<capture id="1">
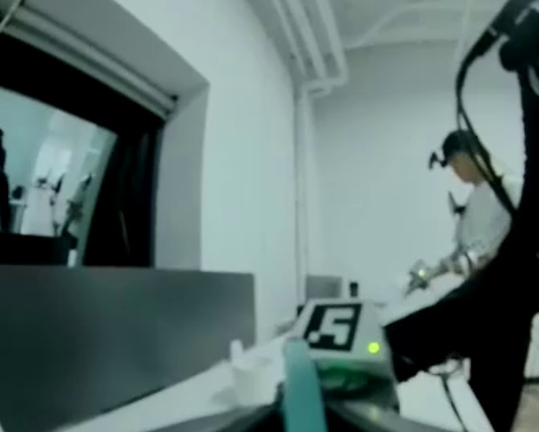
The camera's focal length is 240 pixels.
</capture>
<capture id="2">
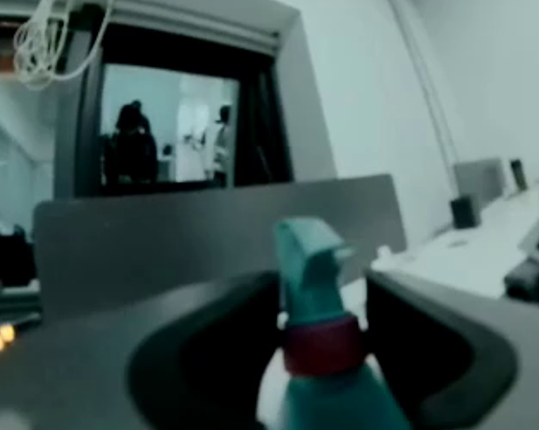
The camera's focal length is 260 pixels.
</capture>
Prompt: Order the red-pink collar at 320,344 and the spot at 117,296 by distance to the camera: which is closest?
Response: The red-pink collar at 320,344.

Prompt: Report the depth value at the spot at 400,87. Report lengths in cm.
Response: About 120 centimeters.

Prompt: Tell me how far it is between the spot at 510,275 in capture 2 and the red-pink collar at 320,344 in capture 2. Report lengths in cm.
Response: About 11 centimeters.

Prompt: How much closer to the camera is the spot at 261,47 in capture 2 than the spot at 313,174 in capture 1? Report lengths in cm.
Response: 109 centimeters.

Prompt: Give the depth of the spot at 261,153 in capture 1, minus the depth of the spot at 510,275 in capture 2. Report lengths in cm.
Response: 128 centimeters.

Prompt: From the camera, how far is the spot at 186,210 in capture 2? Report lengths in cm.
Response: About 44 centimeters.

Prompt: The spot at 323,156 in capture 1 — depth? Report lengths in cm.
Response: About 220 centimeters.

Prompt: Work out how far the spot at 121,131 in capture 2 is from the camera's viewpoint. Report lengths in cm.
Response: About 108 centimeters.

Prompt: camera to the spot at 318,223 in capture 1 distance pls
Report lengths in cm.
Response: About 202 centimeters.

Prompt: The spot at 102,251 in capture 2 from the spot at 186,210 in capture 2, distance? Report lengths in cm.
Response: About 14 centimeters.

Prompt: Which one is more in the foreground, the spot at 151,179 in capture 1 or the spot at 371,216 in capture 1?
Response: The spot at 151,179 in capture 1.

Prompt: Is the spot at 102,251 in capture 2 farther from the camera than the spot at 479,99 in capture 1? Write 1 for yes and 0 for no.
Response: 0

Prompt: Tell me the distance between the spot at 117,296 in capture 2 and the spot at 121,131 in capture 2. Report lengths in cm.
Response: About 94 centimeters.

